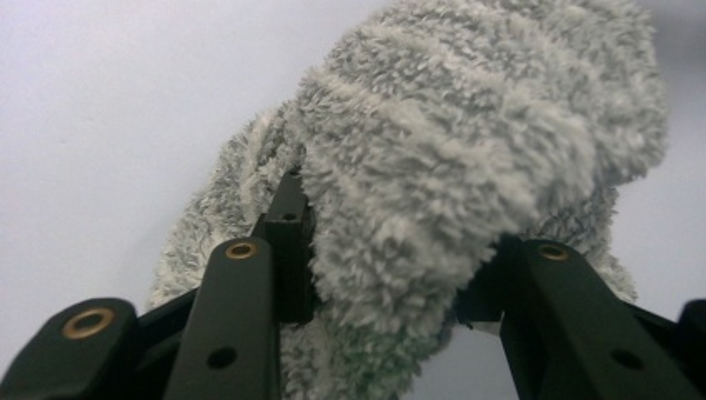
Question: is point (605, 154) more distant from the lens than point (318, 39)
Reply YES or NO.
Answer: NO

Question: If I'm looking through this camera, how far away is point (174, 62)? Tell me briefly.
Answer: Somewhere near 24.8 cm.

Question: If I drew a straight line from point (605, 154) to point (685, 195), how long would it be? Tell me briefly.
Answer: Estimated: 19.8 cm.

